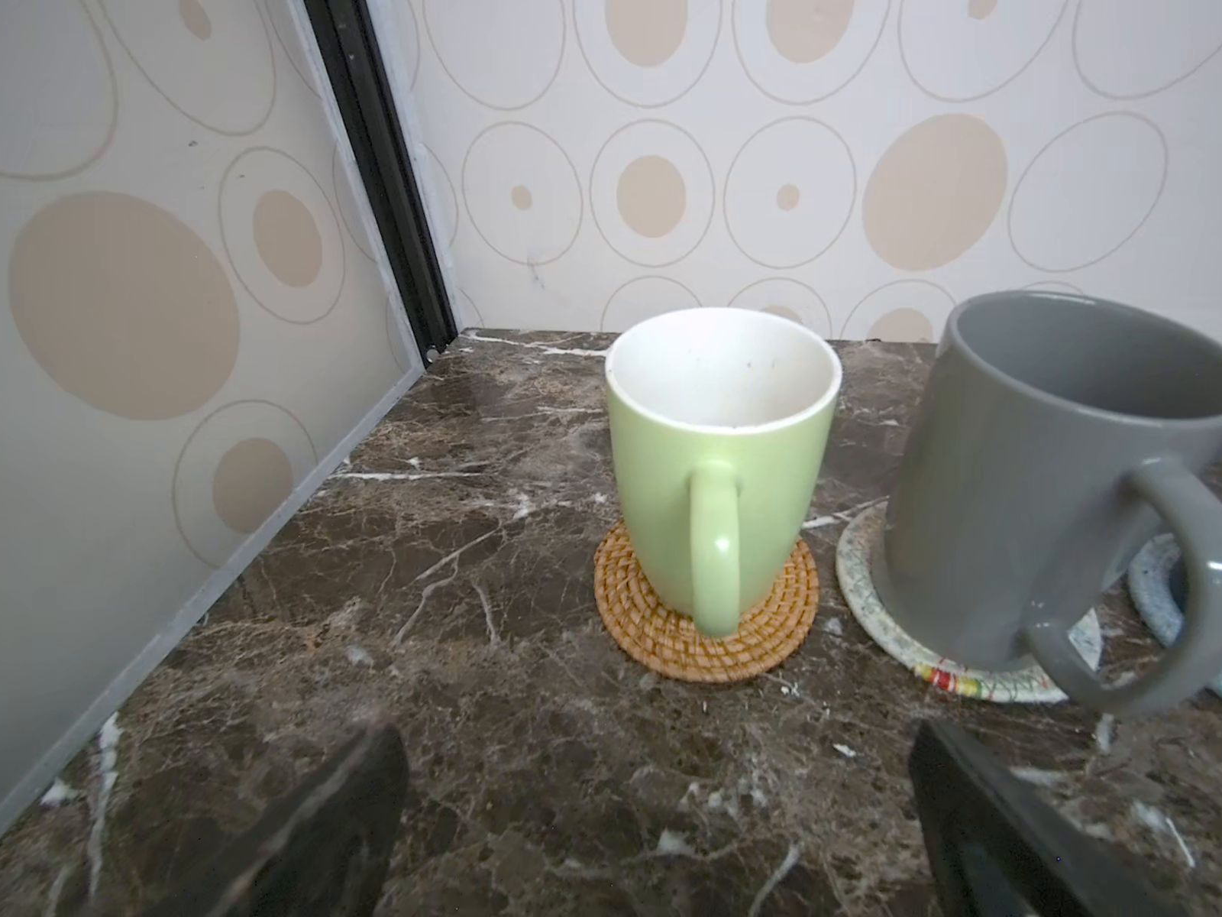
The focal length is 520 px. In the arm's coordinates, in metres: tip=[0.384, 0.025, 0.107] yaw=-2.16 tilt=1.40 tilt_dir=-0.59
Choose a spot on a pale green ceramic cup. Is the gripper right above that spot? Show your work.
Pale green ceramic cup: at (721, 380)
Spot straight below the gripper: below the image
Offset right in the image ≈ 0.029 m
Offset up in the image ≈ 0.156 m
Image right, in the arm's axes = (cos(yaw), sin(yaw)) = (cos(-2.16), sin(-2.16)) = (-0.556, -0.831)
Image up, in the arm's axes = (-sin(yaw), cos(yaw)) = (0.831, -0.556)
Move = offset right × image right + offset up × image up = 0.029 × (-0.556, -0.831) + 0.156 × (0.831, -0.556) = (0.114, -0.111) m
New position = tip + move = (0.384, 0.025) + (0.114, -0.111) = (0.498, -0.086) m
Length of the move = √(0.114² + (-0.111)²) = 0.159 m
Lined up (within 0.02 m)? 0.159 ≥ 0.02, so no
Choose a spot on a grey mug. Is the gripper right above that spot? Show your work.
Grey mug: at (1006, 441)
Spot straight below the gripper: below the image
Offset right in the image ≈ 0.104 m
Offset up in the image ≈ 0.078 m
Image right, in the arm's axes = (cos(yaw), sin(yaw)) = (cos(-2.16), sin(-2.16)) = (-0.556, -0.831)
Image up, in the arm's axes = (-sin(yaw), cos(yaw)) = (0.831, -0.556)
Move = offset right × image right + offset up × image up = 0.104 × (-0.556, -0.831) + 0.078 × (0.831, -0.556) = (0.007, -0.130) m
New position = tip + move = (0.384, 0.025) + (0.007, -0.130) = (0.391, -0.105) m
Length of the move = √(0.007² + (-0.130)²) = 0.130 m
Lined up (within 0.02 m)? 0.130 ≥ 0.02, so no
